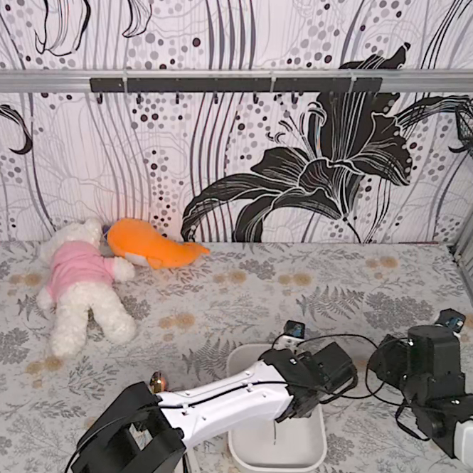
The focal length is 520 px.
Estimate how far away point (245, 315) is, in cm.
111.6
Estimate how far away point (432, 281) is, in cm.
117.6
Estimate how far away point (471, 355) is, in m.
1.05
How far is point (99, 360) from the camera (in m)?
1.05
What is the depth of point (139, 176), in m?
1.13
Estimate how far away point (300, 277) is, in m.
1.19
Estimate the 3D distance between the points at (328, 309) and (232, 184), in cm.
34.5
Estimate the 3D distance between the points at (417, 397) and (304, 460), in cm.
28.4
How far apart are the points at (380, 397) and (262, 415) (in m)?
0.19
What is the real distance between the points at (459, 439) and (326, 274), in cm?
62.1
